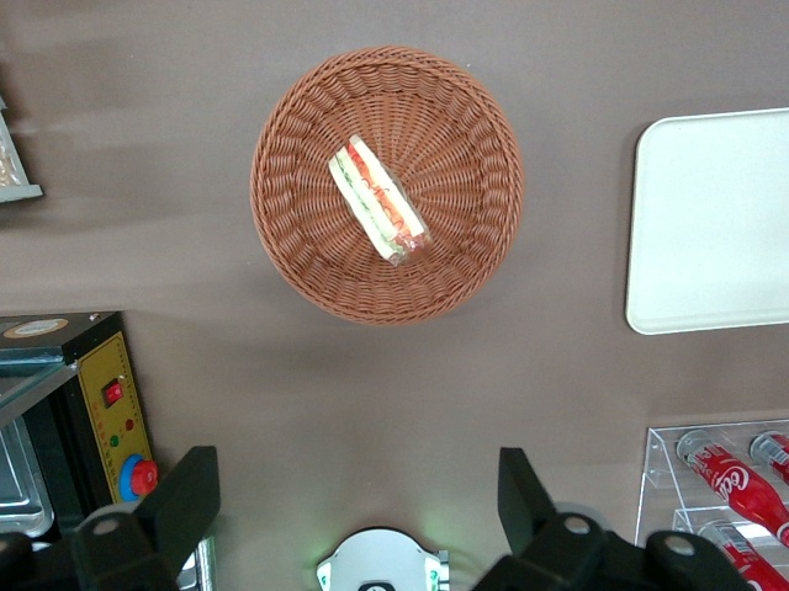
Input: How big a vertical shift, in the gripper frame, aims the gripper at the wicker basket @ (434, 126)? (in inches) Just the number. Use signs: + is down.
Output: -7.2
Input: The wicker basket — depth? (in inches) Just the number.
Output: 20.8
Input: Where does the wicker basket sit, left or right, with respect to the gripper?
Output: right
